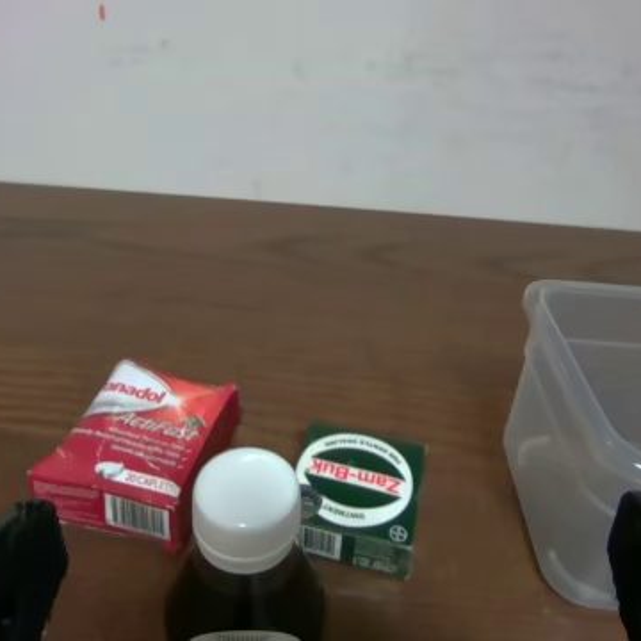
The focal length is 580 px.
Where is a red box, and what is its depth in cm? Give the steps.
Position in the image: (137, 451)
Opposite edges: (98, 529), (166, 374)
Size in the image = √((166 − 98)² + (529 − 374)²) = 169 px
True size ≈ 8.2 cm
Depth = focal length × true size / size in the image = 580 × 8.2 / 169 = 28.1 cm
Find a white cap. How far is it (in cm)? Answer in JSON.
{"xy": [246, 545], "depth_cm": 15.4}
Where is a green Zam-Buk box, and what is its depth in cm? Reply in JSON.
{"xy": [358, 499], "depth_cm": 26.5}
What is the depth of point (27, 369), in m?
0.36
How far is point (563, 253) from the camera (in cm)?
56.1
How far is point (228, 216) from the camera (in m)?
0.57
